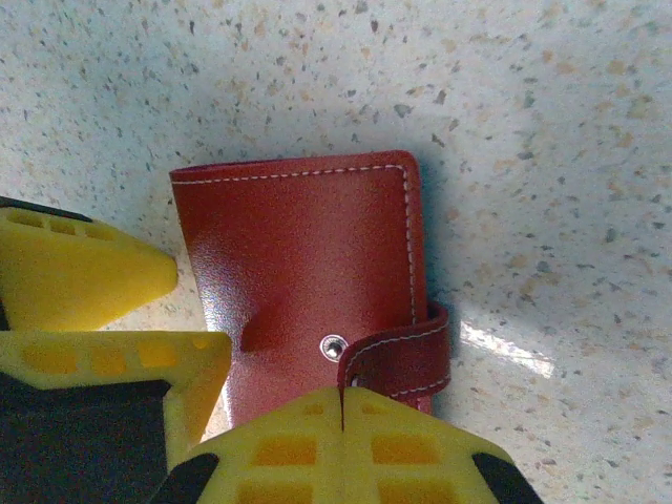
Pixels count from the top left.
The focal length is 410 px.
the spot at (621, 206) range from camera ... 9.0 centimeters.
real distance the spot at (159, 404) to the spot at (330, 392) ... 3.8 centimeters.
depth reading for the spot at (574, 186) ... 9.2 centimeters.
